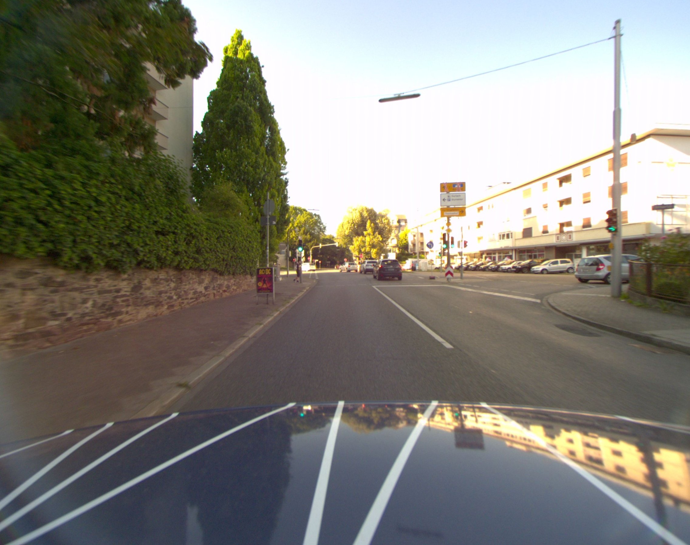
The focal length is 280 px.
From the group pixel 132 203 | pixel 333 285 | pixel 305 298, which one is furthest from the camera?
pixel 333 285

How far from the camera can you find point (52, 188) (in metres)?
4.31

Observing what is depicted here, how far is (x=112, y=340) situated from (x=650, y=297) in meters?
13.3

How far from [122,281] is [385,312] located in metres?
6.77

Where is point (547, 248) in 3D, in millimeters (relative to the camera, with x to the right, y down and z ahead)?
(26024, -3159, 35755)

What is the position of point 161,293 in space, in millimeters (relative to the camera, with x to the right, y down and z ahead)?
(-4865, 545, 7275)

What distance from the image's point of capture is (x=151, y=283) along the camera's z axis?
694cm

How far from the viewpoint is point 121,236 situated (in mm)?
5591

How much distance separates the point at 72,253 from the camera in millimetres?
4660

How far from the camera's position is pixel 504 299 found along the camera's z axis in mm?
11381

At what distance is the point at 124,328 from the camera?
6.11 metres

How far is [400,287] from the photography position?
16409mm

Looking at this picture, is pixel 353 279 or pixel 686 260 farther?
pixel 353 279

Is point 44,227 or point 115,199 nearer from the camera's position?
point 44,227

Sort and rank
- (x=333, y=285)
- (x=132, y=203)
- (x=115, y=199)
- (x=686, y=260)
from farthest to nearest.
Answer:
(x=333, y=285) > (x=686, y=260) > (x=132, y=203) > (x=115, y=199)

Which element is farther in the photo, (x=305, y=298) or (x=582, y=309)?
(x=305, y=298)

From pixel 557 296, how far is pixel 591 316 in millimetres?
4962

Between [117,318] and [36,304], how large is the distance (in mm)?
1662

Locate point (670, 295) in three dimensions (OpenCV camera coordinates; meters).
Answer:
(8.51, 0.58, 7.36)

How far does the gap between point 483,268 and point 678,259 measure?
35.0 metres

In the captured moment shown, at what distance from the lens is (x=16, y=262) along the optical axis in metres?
3.87

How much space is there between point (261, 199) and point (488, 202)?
39.9 meters

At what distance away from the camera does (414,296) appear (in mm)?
12191
